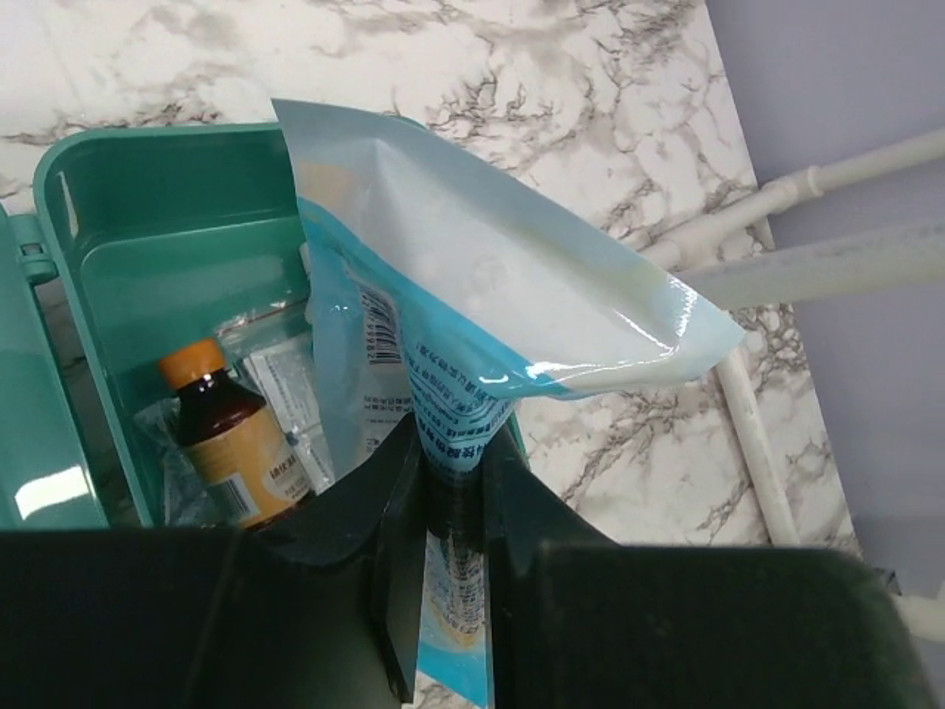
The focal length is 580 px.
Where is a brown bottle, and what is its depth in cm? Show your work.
Position in the image: (231, 436)
Opposite edges: (189, 456), (270, 411)
Size in the image = √((270 - 189)² + (456 - 411)²) = 93 px
True size ≈ 4.1 cm
Distance = focal length · true size / size in the image = 580 · 4.1 / 93 = 25.6 cm
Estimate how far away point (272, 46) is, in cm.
35.0
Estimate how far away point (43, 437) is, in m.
0.185
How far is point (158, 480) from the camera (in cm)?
29.6
